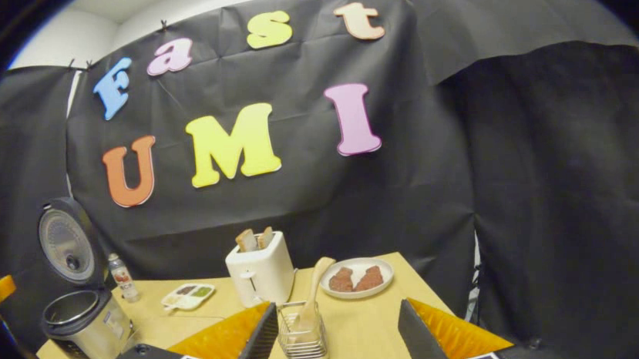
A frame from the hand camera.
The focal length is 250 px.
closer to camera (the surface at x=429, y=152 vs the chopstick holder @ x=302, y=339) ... chopstick holder @ x=302, y=339
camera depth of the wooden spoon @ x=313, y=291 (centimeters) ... 38
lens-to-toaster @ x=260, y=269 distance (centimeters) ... 51
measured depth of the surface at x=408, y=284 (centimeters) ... 52
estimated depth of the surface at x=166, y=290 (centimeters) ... 66
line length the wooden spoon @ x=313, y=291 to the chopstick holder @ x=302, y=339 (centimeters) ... 10
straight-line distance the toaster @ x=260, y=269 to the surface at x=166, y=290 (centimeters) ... 47
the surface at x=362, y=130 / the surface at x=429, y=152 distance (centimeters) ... 28
